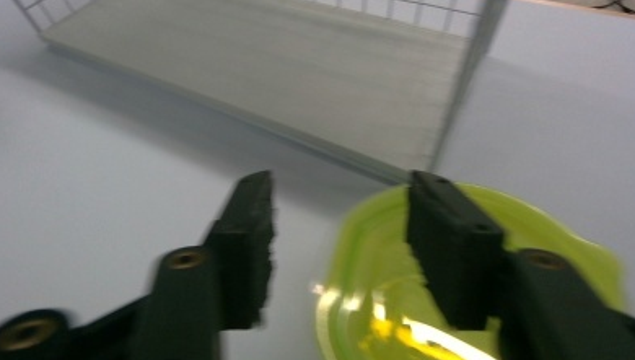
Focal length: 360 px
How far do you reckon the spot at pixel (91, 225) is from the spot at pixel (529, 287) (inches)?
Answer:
9.9
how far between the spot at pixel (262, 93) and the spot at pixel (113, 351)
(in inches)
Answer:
9.0
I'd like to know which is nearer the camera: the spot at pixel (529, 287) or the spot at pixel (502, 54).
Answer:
spot at pixel (529, 287)
